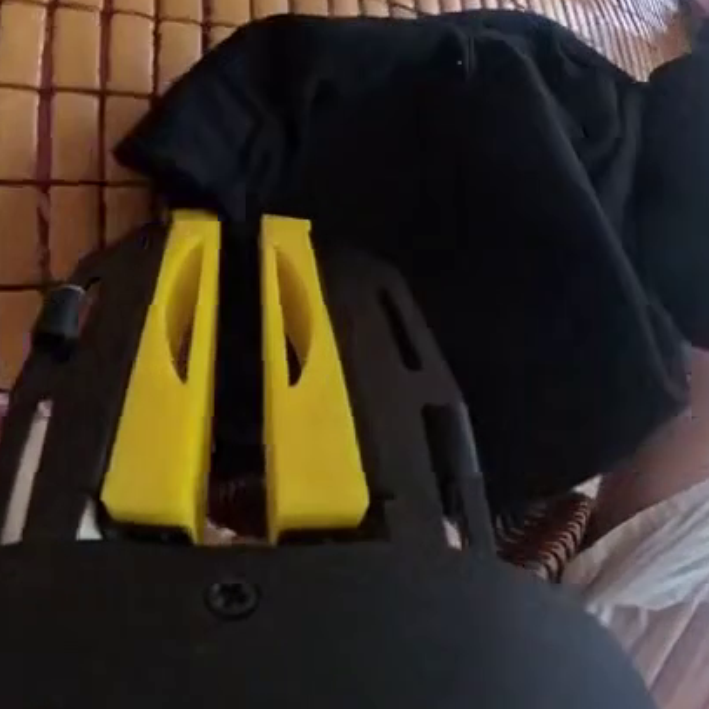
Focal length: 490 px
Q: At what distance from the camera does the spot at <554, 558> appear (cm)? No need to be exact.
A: 53 cm
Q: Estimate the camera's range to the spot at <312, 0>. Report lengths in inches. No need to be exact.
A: 11 in
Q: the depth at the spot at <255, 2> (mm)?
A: 250 mm
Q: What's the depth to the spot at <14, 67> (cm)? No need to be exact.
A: 18 cm
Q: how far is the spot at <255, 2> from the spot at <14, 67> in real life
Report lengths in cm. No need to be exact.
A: 16 cm
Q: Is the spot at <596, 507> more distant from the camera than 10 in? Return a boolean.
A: true
